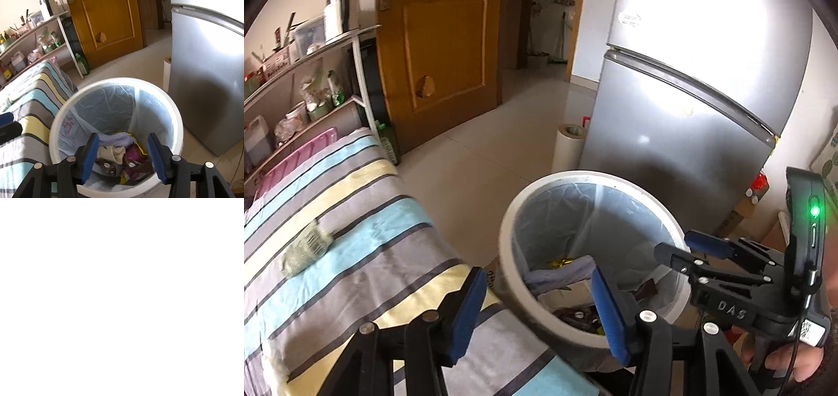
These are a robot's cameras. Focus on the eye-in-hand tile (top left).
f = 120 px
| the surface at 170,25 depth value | 231.9 centimeters |
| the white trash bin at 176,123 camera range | 17.0 centimeters |
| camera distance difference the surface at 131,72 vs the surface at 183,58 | 72.0 centimeters |
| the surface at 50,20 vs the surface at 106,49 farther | The surface at 106,49 |
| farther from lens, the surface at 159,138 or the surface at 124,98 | The surface at 124,98 |
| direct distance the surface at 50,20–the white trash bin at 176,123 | 116.1 centimeters |
